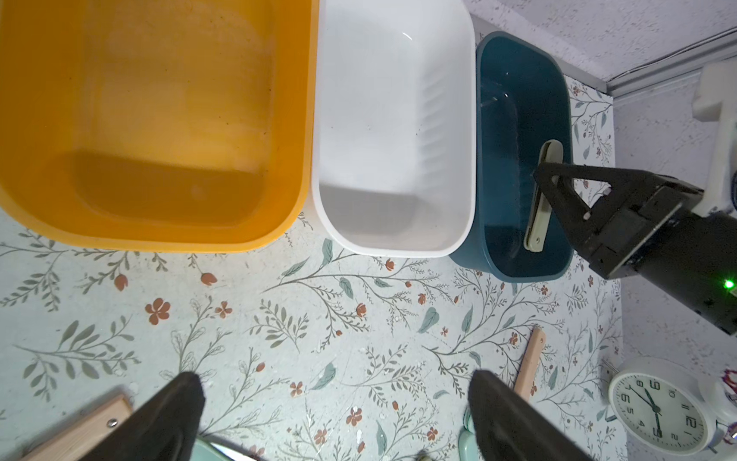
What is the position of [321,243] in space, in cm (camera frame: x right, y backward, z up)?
(-4.5, -26.6, -1.1)

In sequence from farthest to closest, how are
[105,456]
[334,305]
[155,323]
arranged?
1. [334,305]
2. [155,323]
3. [105,456]

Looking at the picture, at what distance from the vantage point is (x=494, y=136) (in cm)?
38.4

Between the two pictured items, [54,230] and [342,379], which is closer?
[54,230]

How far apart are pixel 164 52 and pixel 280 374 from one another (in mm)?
256

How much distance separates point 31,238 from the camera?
167mm

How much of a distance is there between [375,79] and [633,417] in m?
0.608

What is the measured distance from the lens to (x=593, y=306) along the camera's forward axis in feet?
1.650

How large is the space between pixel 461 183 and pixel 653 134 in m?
0.550

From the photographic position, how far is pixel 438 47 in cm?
30.8

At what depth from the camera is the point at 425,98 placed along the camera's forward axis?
317mm

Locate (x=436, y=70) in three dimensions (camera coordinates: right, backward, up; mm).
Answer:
(71, -315, 162)

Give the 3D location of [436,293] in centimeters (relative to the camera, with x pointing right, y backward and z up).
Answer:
(7.4, -33.1, -6.5)

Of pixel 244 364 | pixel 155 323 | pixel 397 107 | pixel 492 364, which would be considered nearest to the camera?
pixel 155 323

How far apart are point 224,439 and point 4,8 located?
0.283 metres

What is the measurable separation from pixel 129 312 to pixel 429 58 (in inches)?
13.80

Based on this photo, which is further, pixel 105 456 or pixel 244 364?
pixel 244 364

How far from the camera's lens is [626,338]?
1.950 feet

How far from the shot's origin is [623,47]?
0.501m

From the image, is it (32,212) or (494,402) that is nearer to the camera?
(494,402)

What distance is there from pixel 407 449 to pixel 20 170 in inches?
14.60

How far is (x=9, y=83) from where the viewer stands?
0.422 feet

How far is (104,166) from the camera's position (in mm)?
185
